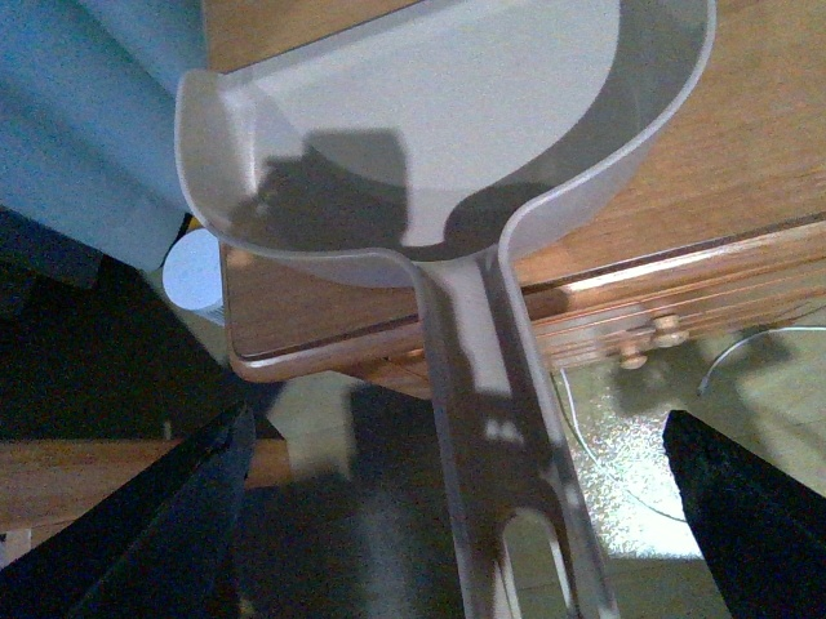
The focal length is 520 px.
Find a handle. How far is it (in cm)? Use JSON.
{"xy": [506, 457], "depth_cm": 13.4}
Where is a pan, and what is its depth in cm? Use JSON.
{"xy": [422, 147], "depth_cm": 24.7}
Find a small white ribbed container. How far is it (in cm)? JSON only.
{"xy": [194, 297], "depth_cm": 64.3}
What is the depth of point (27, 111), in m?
0.565
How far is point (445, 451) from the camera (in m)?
0.129
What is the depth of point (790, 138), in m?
0.210
